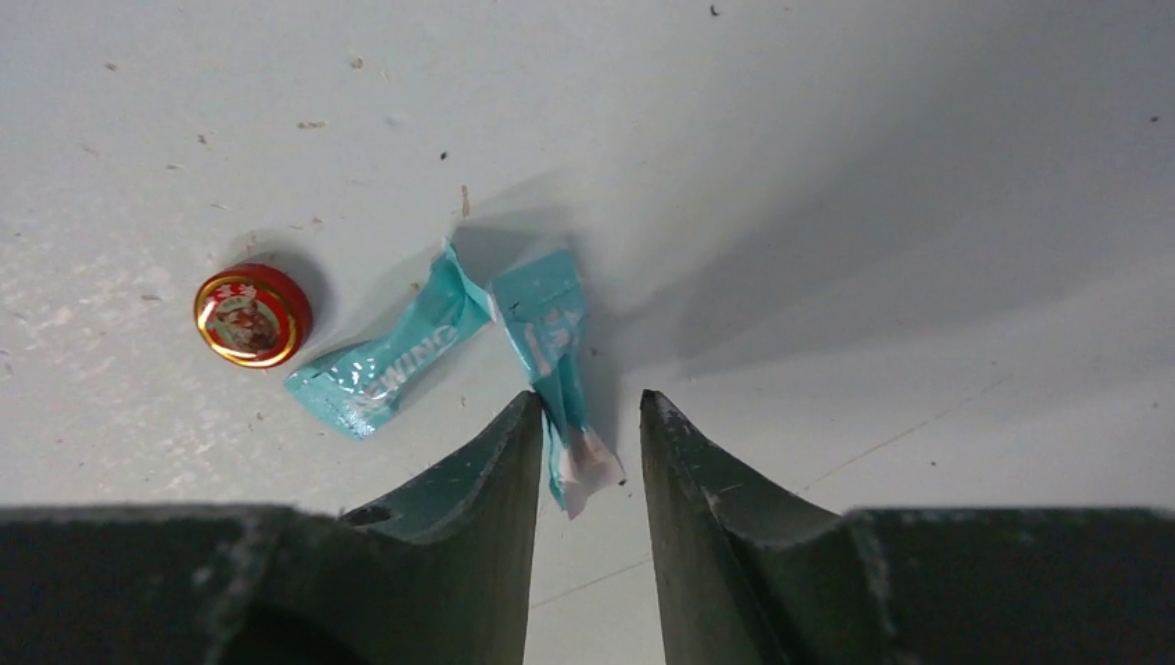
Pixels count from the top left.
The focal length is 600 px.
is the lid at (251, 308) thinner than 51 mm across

Yes.

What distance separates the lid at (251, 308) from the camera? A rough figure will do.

0.14 m, roughly.

